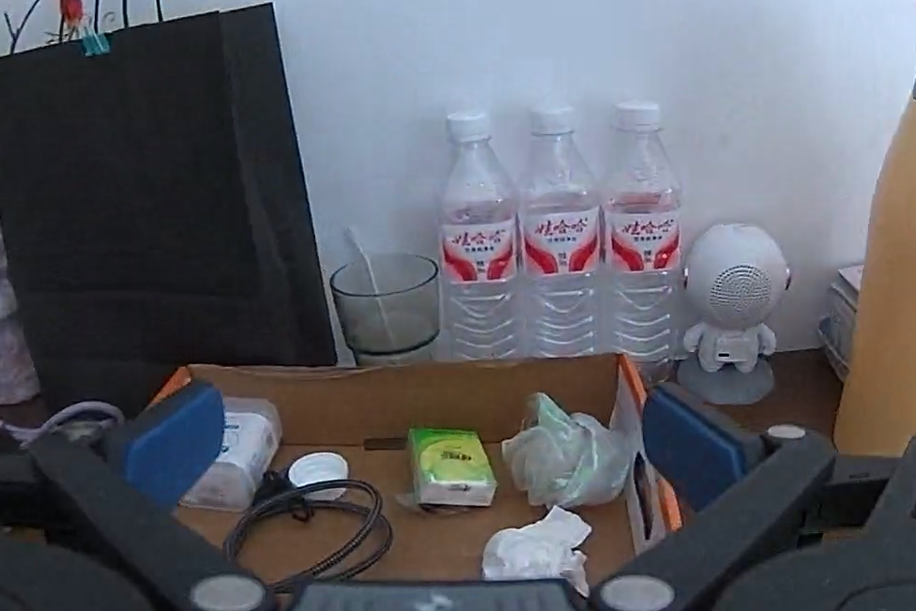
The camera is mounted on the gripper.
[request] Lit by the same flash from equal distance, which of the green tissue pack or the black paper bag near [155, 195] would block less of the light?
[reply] The green tissue pack.
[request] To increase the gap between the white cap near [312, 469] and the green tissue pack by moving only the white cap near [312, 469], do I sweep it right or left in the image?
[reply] Left.
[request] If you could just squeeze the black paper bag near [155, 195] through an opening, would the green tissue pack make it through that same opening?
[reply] Yes.
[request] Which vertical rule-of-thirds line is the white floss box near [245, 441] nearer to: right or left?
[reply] Left.
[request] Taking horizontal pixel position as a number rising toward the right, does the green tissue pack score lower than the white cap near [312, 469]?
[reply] No.
